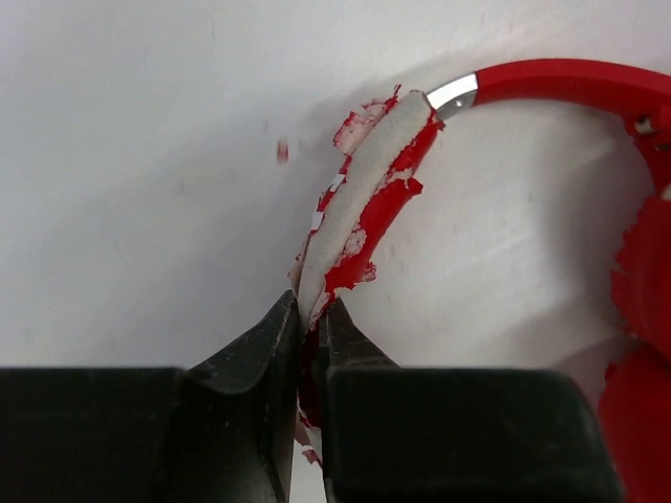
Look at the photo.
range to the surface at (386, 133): 12.3 centimeters
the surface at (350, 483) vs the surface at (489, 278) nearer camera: The surface at (350, 483)
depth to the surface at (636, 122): 12.4 centimeters
